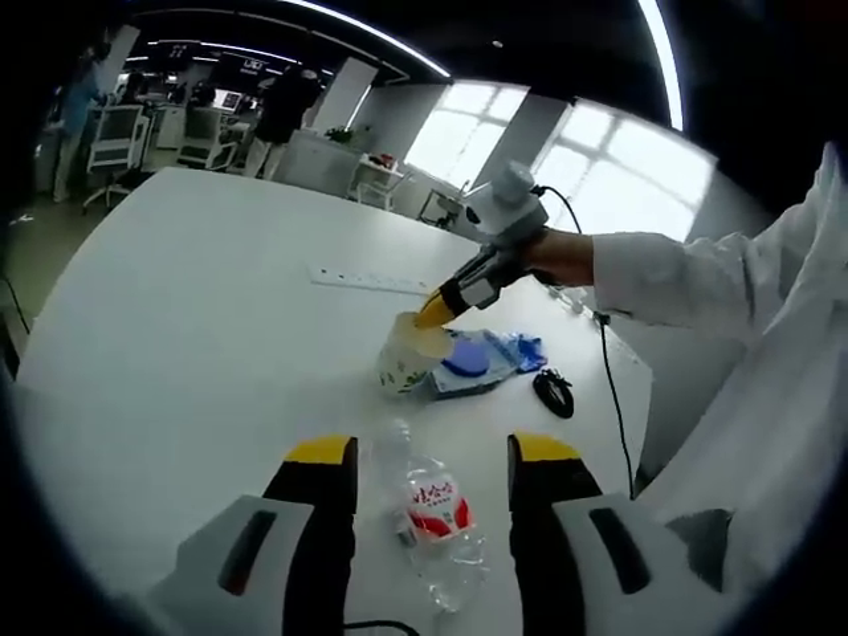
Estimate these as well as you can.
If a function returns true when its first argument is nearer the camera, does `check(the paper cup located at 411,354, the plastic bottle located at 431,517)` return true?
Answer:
No.
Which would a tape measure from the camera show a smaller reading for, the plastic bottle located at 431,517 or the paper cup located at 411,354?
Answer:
The plastic bottle.
